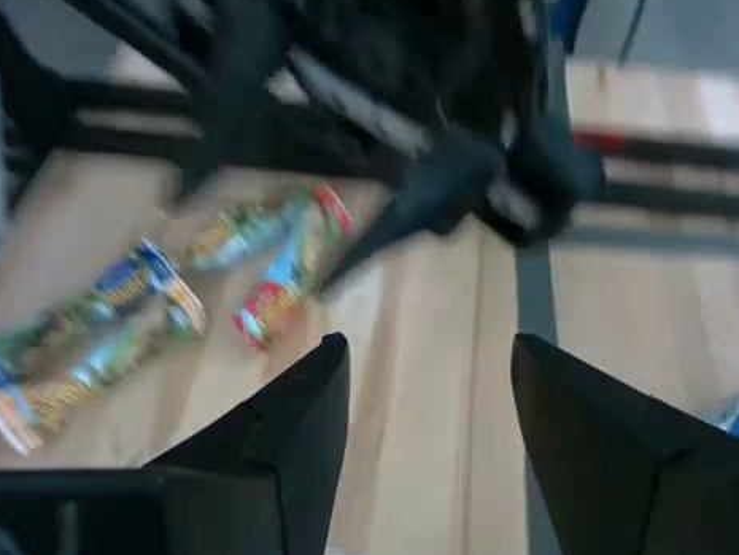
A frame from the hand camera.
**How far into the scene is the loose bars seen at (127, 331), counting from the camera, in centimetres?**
From where the picture was taken, the loose bars seen at (127, 331) is about 34.2 cm away.

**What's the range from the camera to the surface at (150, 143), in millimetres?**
The depth of the surface at (150, 143) is 451 mm.

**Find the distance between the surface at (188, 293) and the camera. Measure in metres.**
From where the picture was taken, the surface at (188, 293) is about 0.362 m away.

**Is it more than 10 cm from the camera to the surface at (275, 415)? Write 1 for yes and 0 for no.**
0

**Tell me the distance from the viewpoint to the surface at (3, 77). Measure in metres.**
Measured from the camera, the surface at (3, 77) is 0.396 m away.

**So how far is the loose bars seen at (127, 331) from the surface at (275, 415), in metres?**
A straight line from the loose bars seen at (127, 331) to the surface at (275, 415) would be 0.309 m long.

